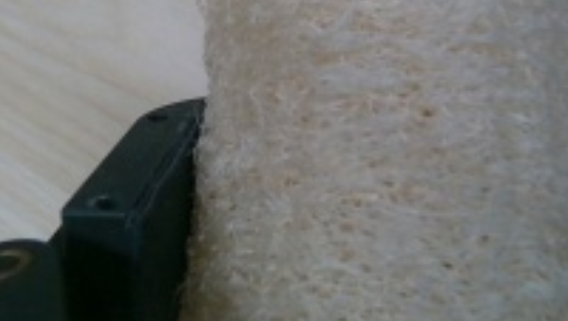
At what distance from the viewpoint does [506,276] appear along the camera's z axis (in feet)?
0.210

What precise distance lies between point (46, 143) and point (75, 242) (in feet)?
0.265

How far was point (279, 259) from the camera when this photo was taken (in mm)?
70

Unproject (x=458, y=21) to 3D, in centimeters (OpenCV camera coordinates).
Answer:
(2.0, -1.6, 7.0)

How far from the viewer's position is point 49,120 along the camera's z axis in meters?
0.145

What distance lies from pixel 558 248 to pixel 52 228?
10.8 cm

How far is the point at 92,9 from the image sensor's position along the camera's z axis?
15.0 cm

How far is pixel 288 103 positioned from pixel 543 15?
1.32 inches

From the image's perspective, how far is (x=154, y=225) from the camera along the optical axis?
72 millimetres

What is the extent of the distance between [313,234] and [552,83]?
34 millimetres

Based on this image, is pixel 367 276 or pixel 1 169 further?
pixel 1 169

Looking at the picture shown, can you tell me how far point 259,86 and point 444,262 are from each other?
3.0 centimetres

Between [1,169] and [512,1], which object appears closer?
[512,1]

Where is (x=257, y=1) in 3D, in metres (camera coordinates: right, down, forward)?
(-0.003, -0.020, 0.077)

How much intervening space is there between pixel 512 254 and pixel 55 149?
0.358 feet

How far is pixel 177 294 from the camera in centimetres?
8.2

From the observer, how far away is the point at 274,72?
2.93 inches

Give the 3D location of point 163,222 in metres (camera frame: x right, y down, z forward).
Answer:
(-0.014, 0.007, 0.075)

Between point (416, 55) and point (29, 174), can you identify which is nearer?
point (416, 55)

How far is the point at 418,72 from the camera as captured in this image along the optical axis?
69 mm

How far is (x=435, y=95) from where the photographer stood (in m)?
0.069
